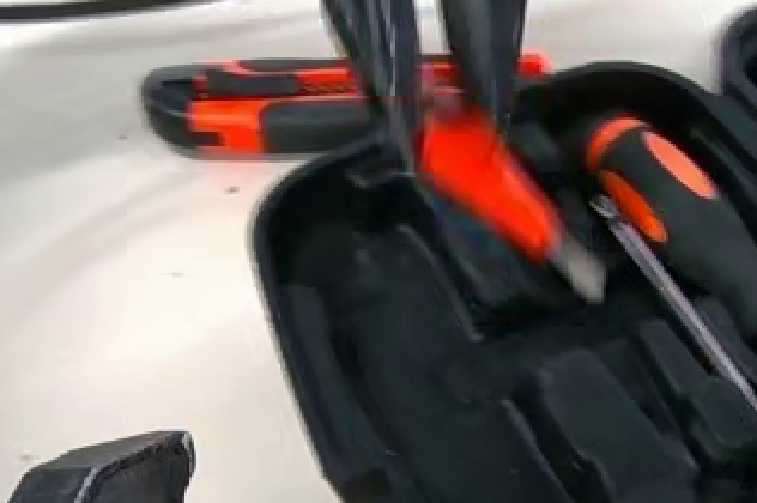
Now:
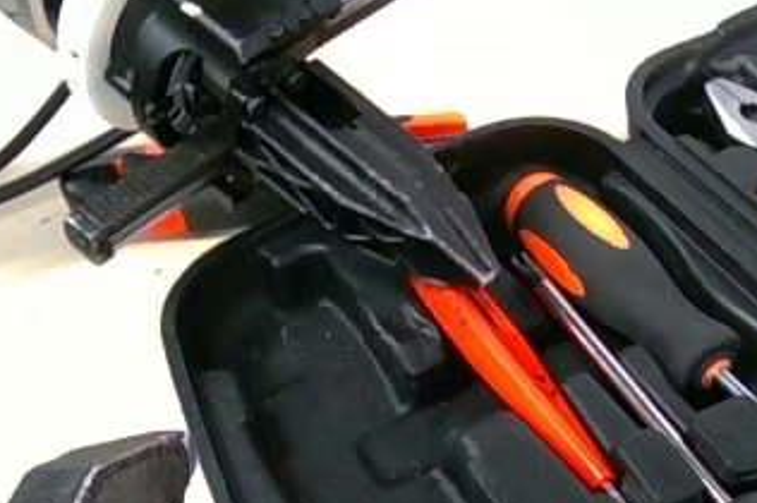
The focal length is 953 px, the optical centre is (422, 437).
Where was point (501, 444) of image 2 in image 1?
[573, 378]
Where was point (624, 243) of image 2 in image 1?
[707, 193]
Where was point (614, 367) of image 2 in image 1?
[688, 315]
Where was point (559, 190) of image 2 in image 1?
[646, 136]
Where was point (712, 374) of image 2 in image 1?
out of view
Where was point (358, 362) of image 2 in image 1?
[434, 290]
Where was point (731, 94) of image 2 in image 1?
out of view
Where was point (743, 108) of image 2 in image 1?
out of view
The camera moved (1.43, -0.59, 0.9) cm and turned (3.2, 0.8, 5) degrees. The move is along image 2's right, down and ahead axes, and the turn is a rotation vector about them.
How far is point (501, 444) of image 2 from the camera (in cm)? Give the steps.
Match in image 1: (573, 378)
Lens distortion: small
Without the rotation = (573, 378) rotated by (-3.2, -0.8, -5) degrees = (556, 419)
Disparity in x = 556 - 501 = 55 px
Pixels from centre = 556 - 422 = 134 px
Depth = (focal length * move right - pixels from centre * move ahead) / disparity = (953 * 1.43 - 134 * 0.9) / 55 = (1362.79 - 120.6) / 55 = 1242.19 / 55 = 22.6 cm
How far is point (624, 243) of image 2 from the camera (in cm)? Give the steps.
Match in image 1: (707, 193)
Lens distortion: small
Without the rotation = (707, 193) rotated by (-3.2, -0.8, -5) degrees = (669, 227)
Disparity in x = 669 - 624 = 45 px
Pixels from centre = 669 - 422 = 247 px
Depth = (focal length * move right - pixels from centre * move ahead) / disparity = (953 * 1.43 - 247 * 0.9) / 45 = (1362.79 - 222.3) / 45 = 1140.49 / 45 = 25.3 cm
